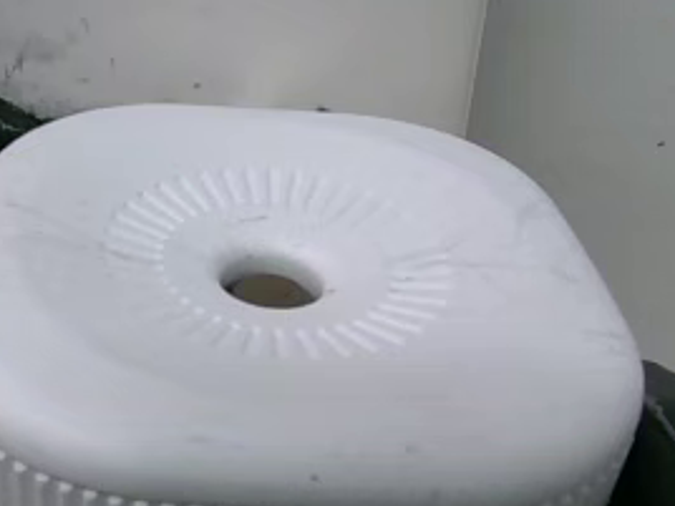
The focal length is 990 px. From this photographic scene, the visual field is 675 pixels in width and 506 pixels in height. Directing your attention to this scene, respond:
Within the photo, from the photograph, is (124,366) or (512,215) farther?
(512,215)

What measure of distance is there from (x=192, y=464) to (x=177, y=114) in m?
0.048

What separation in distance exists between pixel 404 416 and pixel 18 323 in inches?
1.11

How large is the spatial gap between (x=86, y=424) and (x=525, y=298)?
3.8cm

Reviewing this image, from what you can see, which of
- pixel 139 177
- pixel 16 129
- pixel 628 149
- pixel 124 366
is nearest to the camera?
pixel 124 366

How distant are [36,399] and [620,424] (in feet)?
0.136

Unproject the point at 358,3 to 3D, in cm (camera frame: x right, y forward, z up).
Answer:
(0.2, 11.7, 2.9)

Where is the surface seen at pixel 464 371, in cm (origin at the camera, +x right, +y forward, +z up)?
(0.9, 7.4, -0.9)

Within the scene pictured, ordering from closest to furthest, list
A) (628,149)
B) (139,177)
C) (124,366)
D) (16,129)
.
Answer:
(124,366), (139,177), (16,129), (628,149)

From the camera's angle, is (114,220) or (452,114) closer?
(114,220)

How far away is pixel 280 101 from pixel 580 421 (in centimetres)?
6.4

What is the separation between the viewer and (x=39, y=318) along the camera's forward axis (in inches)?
2.76

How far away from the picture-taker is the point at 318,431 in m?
0.066

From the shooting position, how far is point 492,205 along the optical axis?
96 mm

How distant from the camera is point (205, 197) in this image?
0.092 meters

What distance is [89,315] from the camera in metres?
0.072

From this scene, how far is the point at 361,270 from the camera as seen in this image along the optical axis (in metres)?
0.086

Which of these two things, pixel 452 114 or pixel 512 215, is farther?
pixel 452 114

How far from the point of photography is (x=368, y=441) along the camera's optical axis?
66 millimetres

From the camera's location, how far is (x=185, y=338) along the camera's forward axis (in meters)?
0.072

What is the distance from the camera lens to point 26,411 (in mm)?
63

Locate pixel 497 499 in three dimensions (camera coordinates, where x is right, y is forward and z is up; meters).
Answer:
(0.010, 0.068, -0.017)
